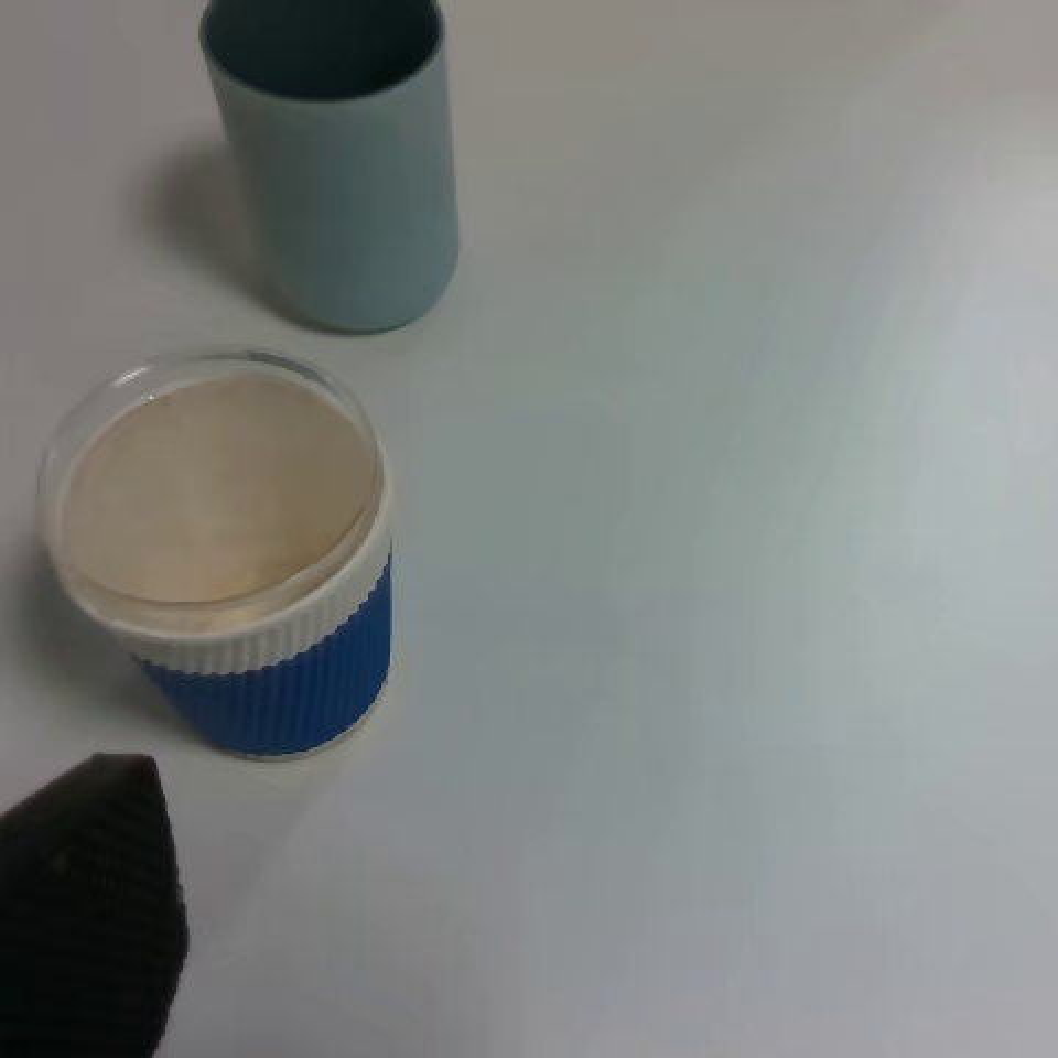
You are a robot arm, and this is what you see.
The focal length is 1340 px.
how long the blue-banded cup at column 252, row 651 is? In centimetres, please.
Estimated 9.9 centimetres.
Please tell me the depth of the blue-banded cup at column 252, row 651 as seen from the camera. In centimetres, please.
About 29.2 centimetres from the camera.
